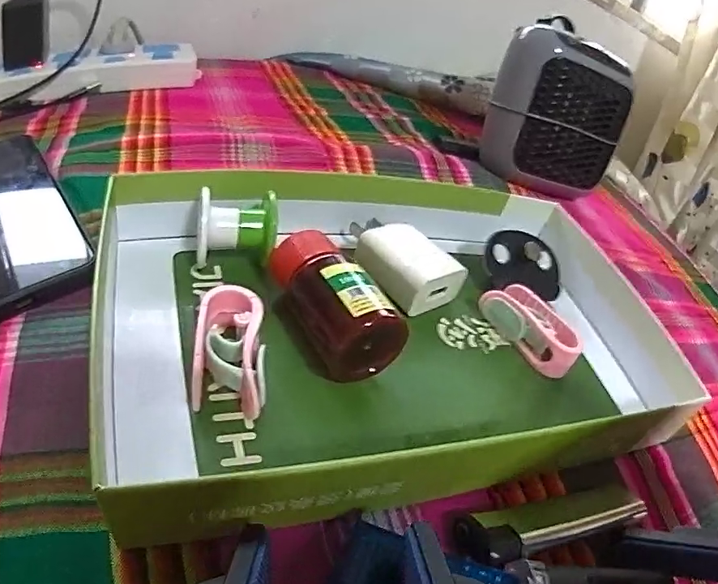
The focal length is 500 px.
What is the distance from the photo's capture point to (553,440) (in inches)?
5.67

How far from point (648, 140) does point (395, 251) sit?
629mm

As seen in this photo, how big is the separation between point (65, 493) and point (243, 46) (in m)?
0.505

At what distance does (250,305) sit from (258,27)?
0.442 metres

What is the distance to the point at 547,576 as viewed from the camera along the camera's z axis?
11.8 centimetres

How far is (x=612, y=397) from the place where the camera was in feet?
0.707

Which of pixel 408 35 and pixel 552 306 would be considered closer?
pixel 552 306

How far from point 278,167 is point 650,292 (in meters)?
0.268

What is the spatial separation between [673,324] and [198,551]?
1.063ft

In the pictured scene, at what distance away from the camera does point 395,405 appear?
0.575 feet

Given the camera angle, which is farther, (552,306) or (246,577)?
(552,306)

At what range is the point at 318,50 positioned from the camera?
52.7 cm

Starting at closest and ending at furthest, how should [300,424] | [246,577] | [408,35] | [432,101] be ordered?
[246,577]
[300,424]
[432,101]
[408,35]

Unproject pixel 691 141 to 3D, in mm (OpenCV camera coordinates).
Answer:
(436, -228, 541)

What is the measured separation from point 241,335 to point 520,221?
187 millimetres

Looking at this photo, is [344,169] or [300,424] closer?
[300,424]

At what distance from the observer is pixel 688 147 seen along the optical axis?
546 mm

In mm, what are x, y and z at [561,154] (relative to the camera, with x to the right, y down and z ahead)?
(154, -112, 356)

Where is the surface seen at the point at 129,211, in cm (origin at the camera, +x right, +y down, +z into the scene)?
(-9.9, -4.0, 20.3)

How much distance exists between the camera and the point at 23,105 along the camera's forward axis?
0.323m

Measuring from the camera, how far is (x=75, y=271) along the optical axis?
18.0 centimetres

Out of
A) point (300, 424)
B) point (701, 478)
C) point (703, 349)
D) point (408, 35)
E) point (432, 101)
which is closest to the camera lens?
point (300, 424)

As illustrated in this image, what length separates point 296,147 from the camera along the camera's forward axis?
0.314 meters
